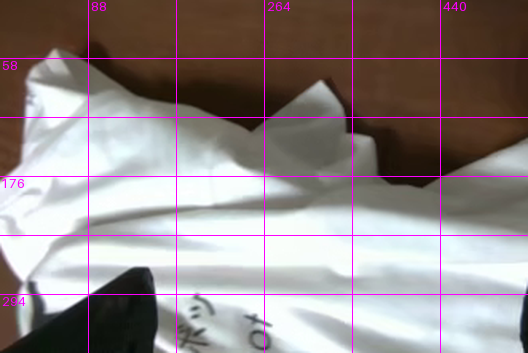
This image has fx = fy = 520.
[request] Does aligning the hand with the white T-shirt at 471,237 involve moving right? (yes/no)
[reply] yes
